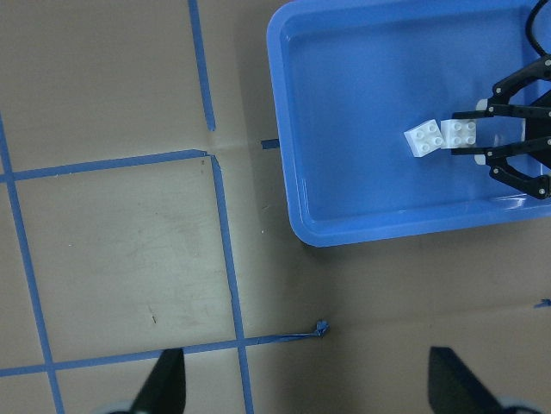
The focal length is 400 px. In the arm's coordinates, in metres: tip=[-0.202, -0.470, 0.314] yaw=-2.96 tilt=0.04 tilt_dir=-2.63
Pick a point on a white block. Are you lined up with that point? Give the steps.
White block: pixel (424, 138)
Going straight down, the gripper lands at: (280, 229)
Error right in the picture ≈ 0.162 m
Error up in the picture ≈ 0.103 m
Picture right, in the arm's axes = (cos(yaw), sin(yaw)) = (cos(-2.96), sin(-2.96)) = (-0.984, -0.181)
Picture up, in the arm's axes = (-sin(yaw), cos(yaw)) = (0.181, -0.984)
Move = error right * picture right + error up * picture up = 0.162 * (-0.984, -0.181) + 0.103 * (0.181, -0.984) = (-0.141, -0.131) m
Goal = tip + move = (-0.202, -0.470) + (-0.141, -0.131) = (-0.343, -0.601) m
Length of the move = sqrt((-0.141)^2 + (-0.131)^2) = 0.192 m
Lined up (within 0.02 m)? 0.192 >= 0.02, so no
